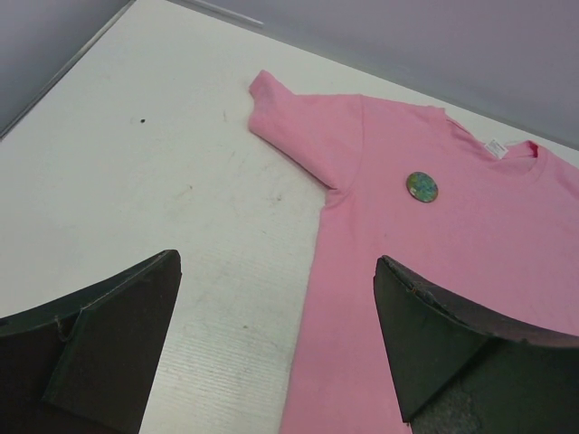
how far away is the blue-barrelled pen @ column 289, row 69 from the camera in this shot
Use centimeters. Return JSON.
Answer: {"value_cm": null}
Checking: how far is the spot at pixel column 401, row 394 from the spot at pixel column 302, row 190 (centimeters)? Return JSON.
Answer: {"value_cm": 31.3}
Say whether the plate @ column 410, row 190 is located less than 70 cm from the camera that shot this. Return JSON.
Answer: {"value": null}
Give the pixel coordinates of a white table. Return JSON.
Answer: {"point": [137, 181]}
